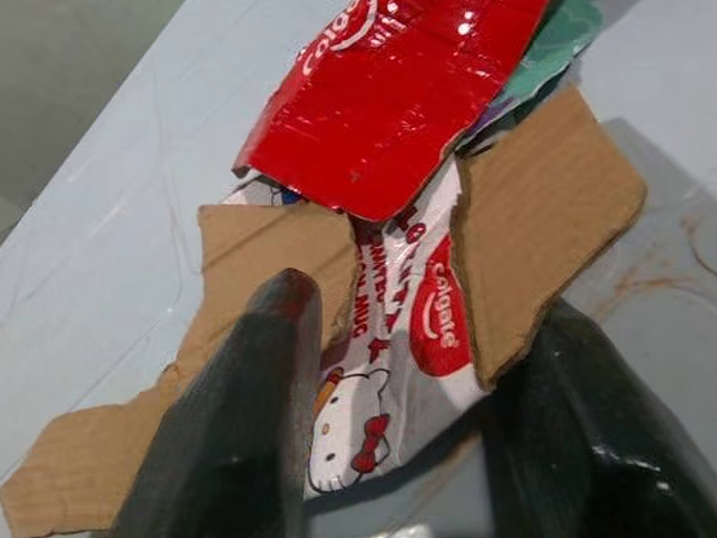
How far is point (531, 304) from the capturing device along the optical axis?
0.296ft

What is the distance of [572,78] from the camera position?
13.9 cm

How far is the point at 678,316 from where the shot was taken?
92mm

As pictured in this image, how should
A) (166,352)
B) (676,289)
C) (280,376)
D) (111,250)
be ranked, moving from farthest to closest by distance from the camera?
(111,250)
(166,352)
(676,289)
(280,376)

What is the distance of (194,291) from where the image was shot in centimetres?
18.7

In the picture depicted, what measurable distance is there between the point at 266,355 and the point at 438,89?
0.348ft

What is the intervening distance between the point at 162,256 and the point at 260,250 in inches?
2.78

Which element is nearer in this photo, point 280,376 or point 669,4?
point 280,376

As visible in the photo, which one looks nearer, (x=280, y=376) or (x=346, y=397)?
(x=280, y=376)

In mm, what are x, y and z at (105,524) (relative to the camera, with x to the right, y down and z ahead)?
(-64, 65, 135)

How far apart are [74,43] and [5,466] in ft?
3.233

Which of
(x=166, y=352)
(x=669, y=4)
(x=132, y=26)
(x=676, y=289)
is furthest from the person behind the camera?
(x=132, y=26)

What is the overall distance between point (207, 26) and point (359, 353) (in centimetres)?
35.9

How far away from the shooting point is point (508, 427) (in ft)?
0.302

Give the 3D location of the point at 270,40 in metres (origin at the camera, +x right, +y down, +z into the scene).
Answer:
(-0.050, -0.129, 0.296)

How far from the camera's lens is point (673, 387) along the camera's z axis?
0.086 meters

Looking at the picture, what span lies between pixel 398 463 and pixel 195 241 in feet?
0.456

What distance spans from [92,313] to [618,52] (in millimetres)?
215

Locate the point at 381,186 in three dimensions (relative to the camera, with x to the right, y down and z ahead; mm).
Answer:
(6, -23, 144)

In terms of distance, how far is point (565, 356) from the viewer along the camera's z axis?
78 millimetres

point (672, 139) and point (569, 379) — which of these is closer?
point (569, 379)

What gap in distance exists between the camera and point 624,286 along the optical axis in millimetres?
100

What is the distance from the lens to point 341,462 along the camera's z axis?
0.105 metres
